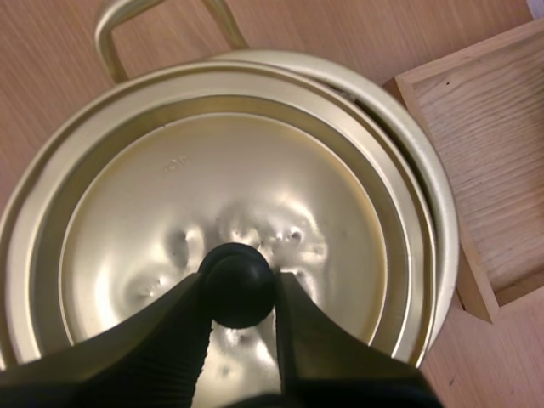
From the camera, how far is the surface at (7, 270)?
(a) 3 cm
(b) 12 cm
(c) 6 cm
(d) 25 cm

(b) 12 cm

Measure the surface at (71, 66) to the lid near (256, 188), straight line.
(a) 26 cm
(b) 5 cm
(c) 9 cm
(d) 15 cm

(d) 15 cm

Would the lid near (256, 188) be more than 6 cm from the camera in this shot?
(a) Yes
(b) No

(a) Yes

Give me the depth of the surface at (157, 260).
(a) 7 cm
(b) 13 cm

(b) 13 cm

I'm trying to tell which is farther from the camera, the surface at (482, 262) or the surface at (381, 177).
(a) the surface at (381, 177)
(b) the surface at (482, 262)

(b) the surface at (482, 262)

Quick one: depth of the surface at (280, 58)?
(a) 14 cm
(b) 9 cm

(a) 14 cm

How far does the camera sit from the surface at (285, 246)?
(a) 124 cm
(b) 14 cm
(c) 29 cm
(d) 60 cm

(b) 14 cm

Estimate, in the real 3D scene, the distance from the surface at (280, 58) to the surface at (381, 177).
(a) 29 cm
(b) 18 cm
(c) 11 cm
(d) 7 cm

(d) 7 cm

